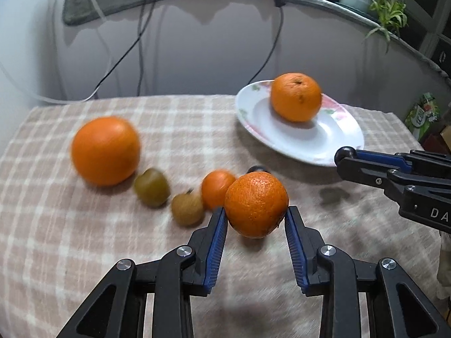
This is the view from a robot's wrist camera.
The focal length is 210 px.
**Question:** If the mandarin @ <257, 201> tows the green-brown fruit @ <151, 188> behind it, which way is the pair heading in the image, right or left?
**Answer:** right

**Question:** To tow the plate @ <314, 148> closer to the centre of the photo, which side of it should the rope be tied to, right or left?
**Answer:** left

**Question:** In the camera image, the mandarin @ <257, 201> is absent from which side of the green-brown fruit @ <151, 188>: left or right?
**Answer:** left

